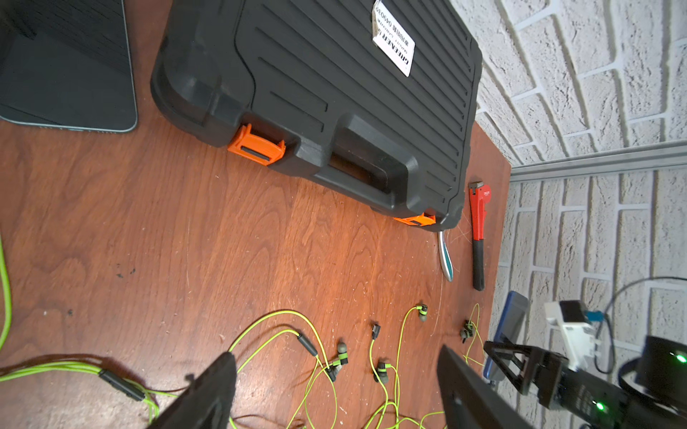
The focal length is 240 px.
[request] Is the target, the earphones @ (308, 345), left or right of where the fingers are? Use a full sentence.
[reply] Relative to the gripper, the earphones @ (308, 345) is on the left.
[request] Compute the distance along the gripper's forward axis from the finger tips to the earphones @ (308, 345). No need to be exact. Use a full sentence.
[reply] Ignoring sideways offset, the earphones @ (308, 345) is ahead of the fingertips along the tool axis by 5 inches.
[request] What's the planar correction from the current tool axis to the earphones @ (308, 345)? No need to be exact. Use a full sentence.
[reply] The sideways and vertical offset from the gripper's axis to the earphones @ (308, 345) is 1 inch left and 6 inches down.
